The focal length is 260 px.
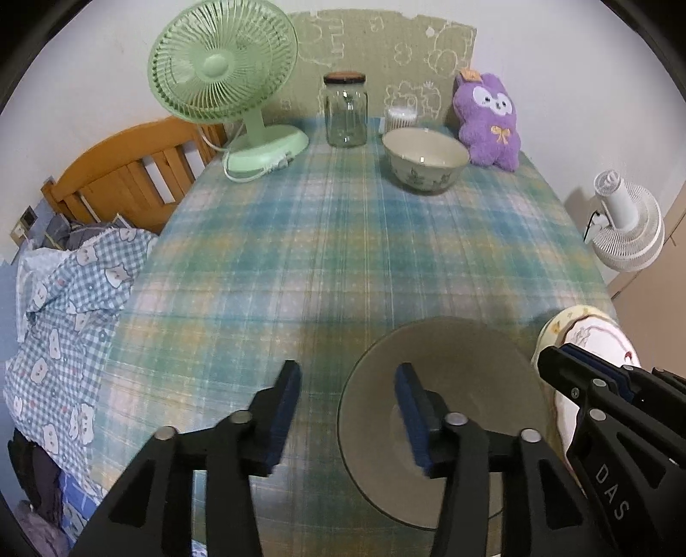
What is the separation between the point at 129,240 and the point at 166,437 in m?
0.87

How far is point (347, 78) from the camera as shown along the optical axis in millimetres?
312

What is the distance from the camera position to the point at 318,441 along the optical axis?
0.634 ft

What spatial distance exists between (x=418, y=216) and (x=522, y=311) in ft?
0.58

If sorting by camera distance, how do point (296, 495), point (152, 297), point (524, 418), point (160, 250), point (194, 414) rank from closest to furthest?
point (524, 418)
point (296, 495)
point (194, 414)
point (152, 297)
point (160, 250)

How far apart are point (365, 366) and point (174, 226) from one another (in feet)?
1.22

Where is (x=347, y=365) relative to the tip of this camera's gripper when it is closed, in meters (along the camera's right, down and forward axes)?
(0.002, 0.023, 0.096)

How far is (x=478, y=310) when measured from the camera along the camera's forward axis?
0.25 m

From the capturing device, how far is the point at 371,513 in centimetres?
16.0

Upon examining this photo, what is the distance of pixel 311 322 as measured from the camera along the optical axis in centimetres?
24.9

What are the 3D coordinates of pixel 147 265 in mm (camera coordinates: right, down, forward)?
(-283, -48, 297)

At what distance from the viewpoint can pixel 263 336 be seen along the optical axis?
0.797 ft

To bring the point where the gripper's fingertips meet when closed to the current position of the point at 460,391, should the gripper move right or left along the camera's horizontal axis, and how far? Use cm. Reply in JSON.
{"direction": "right", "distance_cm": 7.1}

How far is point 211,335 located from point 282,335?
77mm

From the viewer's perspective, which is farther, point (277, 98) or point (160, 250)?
point (277, 98)

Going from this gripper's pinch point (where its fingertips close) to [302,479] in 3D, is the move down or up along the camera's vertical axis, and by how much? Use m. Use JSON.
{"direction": "down", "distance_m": 0.112}

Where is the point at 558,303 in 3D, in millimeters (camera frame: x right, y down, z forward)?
(263, 5, 250)

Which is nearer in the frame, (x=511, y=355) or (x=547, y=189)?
(x=511, y=355)

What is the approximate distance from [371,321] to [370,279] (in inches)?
1.87

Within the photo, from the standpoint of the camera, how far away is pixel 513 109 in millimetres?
341

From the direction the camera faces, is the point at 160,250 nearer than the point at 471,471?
No

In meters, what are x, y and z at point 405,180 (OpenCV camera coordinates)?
(0.079, -0.159, 0.320)

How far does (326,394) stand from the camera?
8.44 inches

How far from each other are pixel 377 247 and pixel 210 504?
0.28m

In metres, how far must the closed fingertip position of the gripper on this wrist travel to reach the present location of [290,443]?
0.12

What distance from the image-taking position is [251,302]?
0.26 meters

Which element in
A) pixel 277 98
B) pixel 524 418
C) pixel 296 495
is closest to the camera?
pixel 524 418
